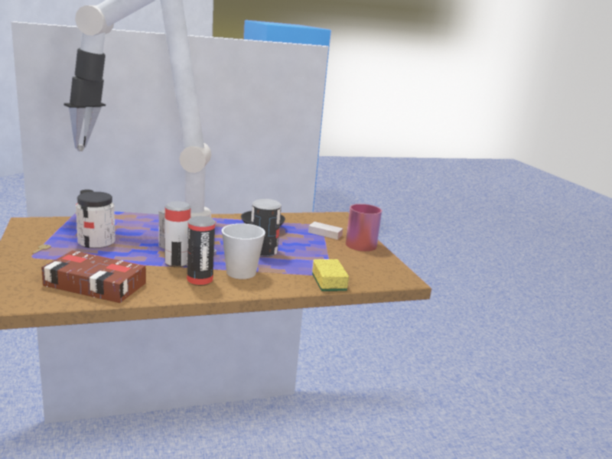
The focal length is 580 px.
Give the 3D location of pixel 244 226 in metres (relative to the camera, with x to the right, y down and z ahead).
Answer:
(-0.133, -0.007, 1.246)

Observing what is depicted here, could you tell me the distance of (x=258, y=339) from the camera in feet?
7.095

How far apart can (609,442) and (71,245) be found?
2060 mm

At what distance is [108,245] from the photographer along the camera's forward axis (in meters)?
1.297

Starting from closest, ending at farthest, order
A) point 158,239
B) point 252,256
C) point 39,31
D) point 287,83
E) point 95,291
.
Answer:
point 95,291 → point 252,256 → point 158,239 → point 39,31 → point 287,83

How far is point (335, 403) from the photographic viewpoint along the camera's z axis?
2273mm

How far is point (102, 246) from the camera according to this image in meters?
1.287

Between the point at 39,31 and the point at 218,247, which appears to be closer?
the point at 218,247

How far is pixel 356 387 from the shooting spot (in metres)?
2.385

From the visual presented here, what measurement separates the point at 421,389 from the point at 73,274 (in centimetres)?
172.0

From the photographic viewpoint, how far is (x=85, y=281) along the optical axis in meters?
1.073

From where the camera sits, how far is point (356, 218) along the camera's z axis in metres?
1.394

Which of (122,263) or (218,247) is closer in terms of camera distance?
(122,263)

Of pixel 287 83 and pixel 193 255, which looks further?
pixel 287 83

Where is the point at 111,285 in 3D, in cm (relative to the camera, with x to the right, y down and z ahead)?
(-35.8, 10.3, 106.0)

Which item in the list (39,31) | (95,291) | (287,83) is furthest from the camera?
(287,83)

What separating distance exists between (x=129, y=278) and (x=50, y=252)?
11.02 inches

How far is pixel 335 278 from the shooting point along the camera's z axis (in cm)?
118.3

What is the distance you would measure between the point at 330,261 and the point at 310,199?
0.790m

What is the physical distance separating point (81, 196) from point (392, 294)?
2.327 feet

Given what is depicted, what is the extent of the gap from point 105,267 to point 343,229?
2.154 ft

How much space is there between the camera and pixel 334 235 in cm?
147.3

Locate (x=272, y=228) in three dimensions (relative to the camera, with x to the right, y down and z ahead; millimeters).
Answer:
(-75, -3, 1305)
